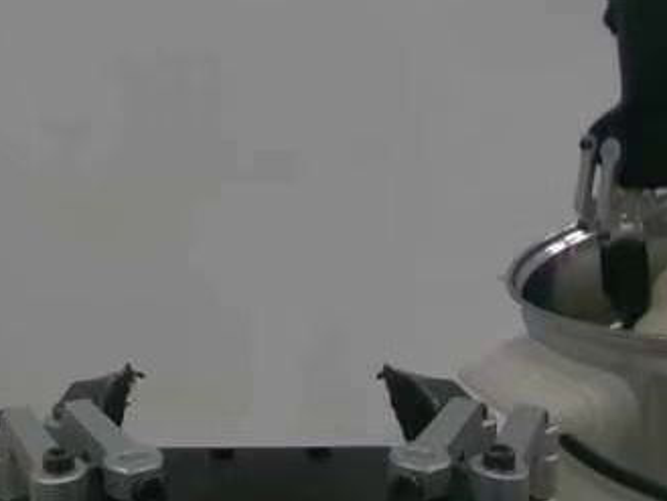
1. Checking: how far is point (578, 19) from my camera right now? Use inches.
About 27.1 inches.
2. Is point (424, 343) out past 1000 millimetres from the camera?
Nope.
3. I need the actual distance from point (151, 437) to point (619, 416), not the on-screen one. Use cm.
About 49.5 centimetres.
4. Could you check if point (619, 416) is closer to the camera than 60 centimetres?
Yep.
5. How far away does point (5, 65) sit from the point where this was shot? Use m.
About 0.573 metres.
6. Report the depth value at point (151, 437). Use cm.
About 66.9 centimetres.
